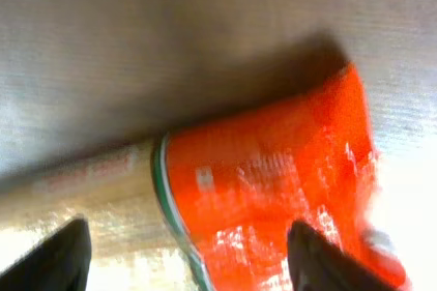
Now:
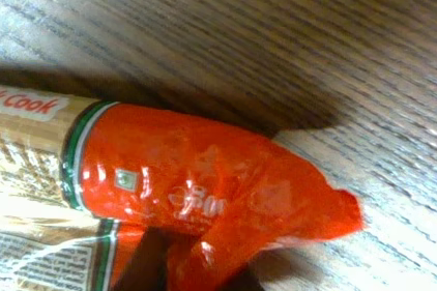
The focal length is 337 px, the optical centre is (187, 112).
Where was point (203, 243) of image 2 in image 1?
moved
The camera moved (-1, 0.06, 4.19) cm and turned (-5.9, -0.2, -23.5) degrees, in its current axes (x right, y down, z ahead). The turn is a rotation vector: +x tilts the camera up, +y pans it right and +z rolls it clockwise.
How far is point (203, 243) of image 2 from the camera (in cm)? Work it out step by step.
Same point in image 1: it moved, so can't triangulate
Estimated depth ≈ 7.3 cm
